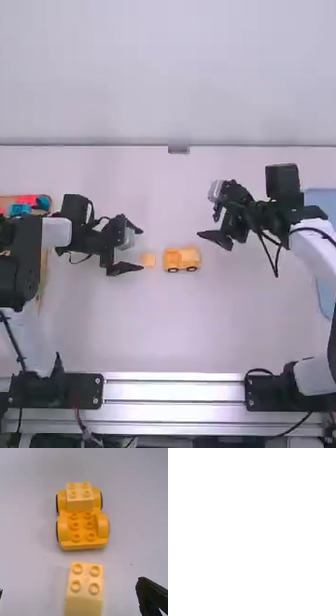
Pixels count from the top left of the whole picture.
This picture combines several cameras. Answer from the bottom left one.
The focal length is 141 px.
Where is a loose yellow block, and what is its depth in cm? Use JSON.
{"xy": [84, 591], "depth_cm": 12.3}
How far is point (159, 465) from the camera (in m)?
0.263
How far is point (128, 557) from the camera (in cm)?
16.1
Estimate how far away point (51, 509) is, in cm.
21.1
